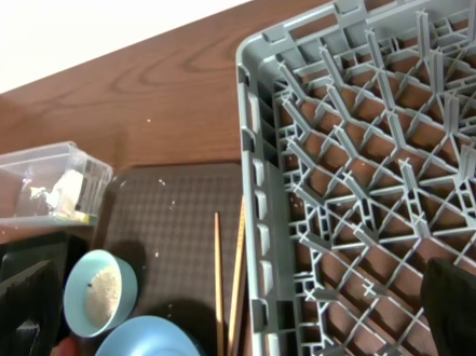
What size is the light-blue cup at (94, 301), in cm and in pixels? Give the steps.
True size ≈ 12.9 cm
Edge pixels: (76, 334), (119, 259)
Size in pixels = sqrt((119 - 76)^2 + (334 - 259)^2) = 86 px
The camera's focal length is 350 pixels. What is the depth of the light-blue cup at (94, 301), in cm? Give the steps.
Distance from the camera = focal length * true size / size in pixels = 350 * 12.9 / 86 = 52.5 cm
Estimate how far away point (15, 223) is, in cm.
64.7
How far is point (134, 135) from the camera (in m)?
0.661
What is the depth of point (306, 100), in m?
0.485
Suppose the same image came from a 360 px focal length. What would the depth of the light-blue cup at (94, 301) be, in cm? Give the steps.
Distance from the camera = focal length * true size / size in pixels = 360 * 12.9 / 86 = 54.0 cm
